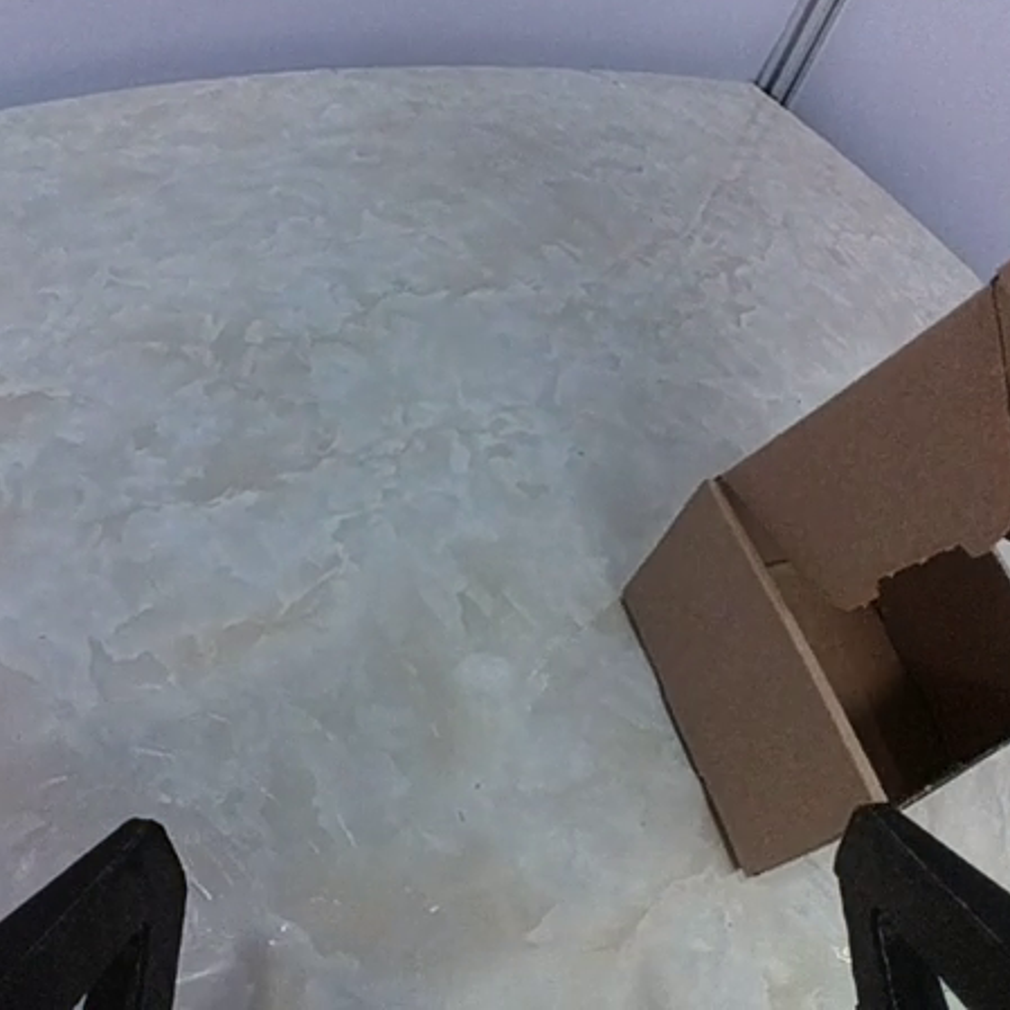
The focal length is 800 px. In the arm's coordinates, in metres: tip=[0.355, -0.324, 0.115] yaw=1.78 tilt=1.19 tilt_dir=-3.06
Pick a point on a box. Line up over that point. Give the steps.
Box: pixel (842, 639)
Spot straight below the gripper: (388, 949)
Error right in the image ≈ 0.162 m
Error up in the image ≈ 0.106 m
Image right, in the arm's axes = (cos(yaw), sin(yaw)) = (cos(1.78), sin(1.78)) = (-0.208, 0.978)
Image up, in the arm's axes = (-sin(yaw), cos(yaw)) = (-0.978, -0.208)
Move = error right * image right + error up * image up = 0.162 * (-0.208, 0.978) + 0.106 * (-0.978, -0.208) = (-0.137, 0.136) m
Target = tip + move = (0.355, -0.324) + (-0.137, 0.136) = (0.218, -0.188) m
Length of the move = sqrt((-0.137)^2 + 0.136^2) = 0.193 m
Lined up to begin with (within 0.02 m)? 0.193 >= 0.02, so no
